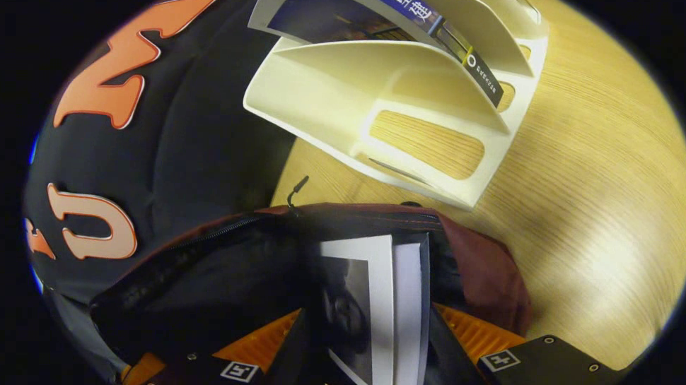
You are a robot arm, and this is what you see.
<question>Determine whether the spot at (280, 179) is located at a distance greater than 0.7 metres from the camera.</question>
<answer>no</answer>
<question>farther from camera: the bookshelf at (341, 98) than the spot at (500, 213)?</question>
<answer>yes</answer>
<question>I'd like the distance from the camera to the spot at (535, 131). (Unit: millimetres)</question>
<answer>around 141 millimetres</answer>
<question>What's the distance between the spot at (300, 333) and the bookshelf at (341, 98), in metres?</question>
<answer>around 0.301 metres</answer>
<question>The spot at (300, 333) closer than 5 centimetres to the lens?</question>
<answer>no</answer>
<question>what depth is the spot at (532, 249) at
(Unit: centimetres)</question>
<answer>around 13.1 centimetres</answer>
